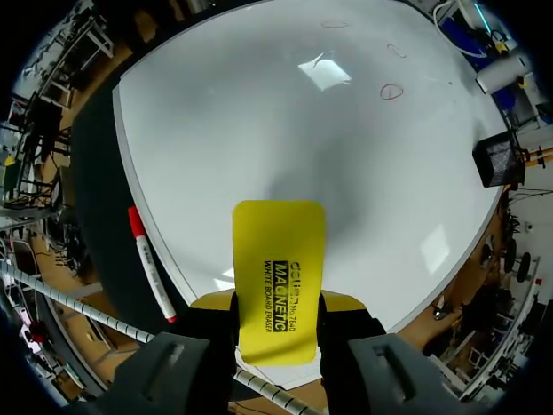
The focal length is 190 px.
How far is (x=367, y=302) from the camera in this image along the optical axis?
171 millimetres

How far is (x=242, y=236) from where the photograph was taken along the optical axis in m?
0.086

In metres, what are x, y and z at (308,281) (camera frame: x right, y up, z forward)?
(0.015, -0.036, 0.085)

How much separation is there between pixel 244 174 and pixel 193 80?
0.156m

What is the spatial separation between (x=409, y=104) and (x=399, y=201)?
0.467 ft

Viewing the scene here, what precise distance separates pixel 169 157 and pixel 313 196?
164mm

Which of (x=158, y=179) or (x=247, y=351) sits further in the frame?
(x=158, y=179)

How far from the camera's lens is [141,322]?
0.175 m

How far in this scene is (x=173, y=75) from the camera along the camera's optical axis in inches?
7.42

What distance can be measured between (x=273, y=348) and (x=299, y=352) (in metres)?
0.015

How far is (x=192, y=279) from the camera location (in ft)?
0.575

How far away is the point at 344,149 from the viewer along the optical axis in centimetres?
17.8

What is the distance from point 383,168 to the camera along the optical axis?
0.176 m

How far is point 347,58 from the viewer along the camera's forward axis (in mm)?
183

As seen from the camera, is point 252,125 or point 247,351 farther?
point 252,125

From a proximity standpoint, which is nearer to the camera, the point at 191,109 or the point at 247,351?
the point at 247,351

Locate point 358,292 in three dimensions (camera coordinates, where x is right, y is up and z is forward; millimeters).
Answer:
(87, -91, 171)

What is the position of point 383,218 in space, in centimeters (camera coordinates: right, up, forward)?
(11.2, -1.1, 17.4)

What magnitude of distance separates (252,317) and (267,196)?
115 millimetres

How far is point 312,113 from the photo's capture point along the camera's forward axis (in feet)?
0.592

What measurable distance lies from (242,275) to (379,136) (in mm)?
197
